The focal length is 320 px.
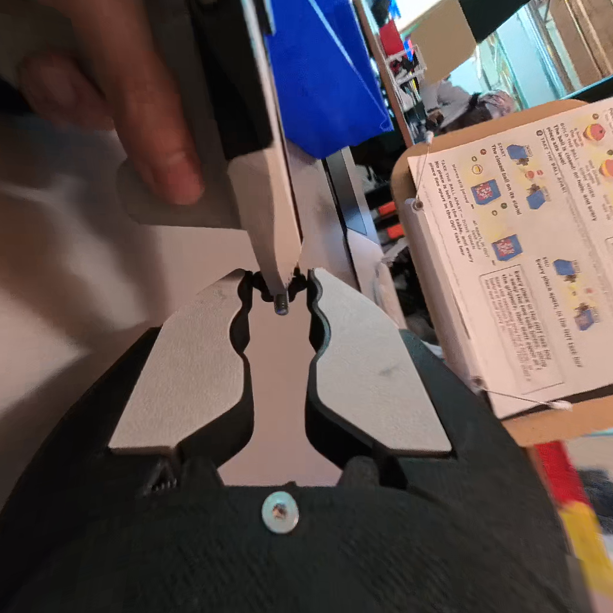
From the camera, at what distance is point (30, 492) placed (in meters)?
0.05

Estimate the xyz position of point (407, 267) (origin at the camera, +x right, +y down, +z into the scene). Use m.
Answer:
(0.549, -0.220, 1.788)

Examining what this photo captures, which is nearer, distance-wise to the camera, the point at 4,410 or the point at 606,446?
the point at 4,410

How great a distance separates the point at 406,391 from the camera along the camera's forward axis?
0.257 feet

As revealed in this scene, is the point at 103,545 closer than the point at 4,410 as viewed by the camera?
Yes

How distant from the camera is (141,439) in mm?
63

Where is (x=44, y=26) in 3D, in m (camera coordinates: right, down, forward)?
(-0.083, -0.089, 0.089)

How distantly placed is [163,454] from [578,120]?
0.49 m

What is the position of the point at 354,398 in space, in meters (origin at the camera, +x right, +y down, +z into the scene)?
(0.011, 0.021, 0.076)

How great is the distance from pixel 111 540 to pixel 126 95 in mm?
102

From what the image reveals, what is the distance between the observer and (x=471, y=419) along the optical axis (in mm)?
73

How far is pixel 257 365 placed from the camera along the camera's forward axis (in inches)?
8.62

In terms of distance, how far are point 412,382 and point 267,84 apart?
0.319 feet

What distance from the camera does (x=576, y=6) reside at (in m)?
5.13

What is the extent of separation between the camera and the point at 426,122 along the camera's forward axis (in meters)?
1.77

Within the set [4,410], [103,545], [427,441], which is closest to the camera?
[103,545]

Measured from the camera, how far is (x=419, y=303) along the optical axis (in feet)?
6.84

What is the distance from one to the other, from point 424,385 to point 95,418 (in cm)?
7.5

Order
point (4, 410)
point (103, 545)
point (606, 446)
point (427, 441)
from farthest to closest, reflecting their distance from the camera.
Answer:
1. point (606, 446)
2. point (4, 410)
3. point (427, 441)
4. point (103, 545)

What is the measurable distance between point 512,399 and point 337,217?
0.29 meters

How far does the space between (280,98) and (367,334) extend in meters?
0.29

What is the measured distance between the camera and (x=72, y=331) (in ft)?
0.41

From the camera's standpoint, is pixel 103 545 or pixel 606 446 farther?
pixel 606 446
